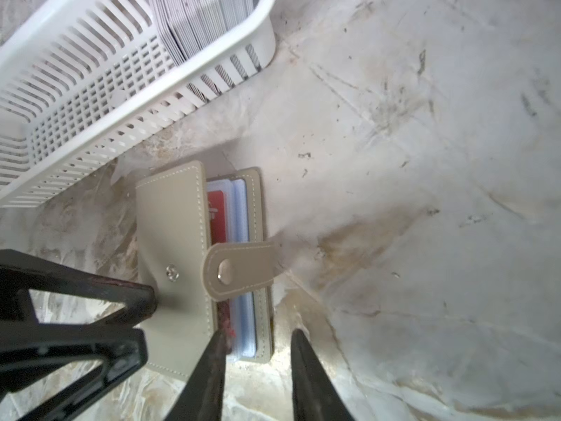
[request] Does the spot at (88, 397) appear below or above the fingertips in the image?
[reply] The spot at (88, 397) appears below the fingertips in the image.
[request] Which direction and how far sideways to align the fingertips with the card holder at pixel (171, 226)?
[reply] About 4.8 cm to the left.
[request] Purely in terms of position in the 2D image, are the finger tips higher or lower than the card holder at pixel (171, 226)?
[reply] The finger tips are lower in the 2D image.
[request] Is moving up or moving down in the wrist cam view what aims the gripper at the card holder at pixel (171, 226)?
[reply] The answer is up.
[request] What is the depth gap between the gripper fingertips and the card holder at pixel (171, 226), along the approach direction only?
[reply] About 4.6 cm, forward only.
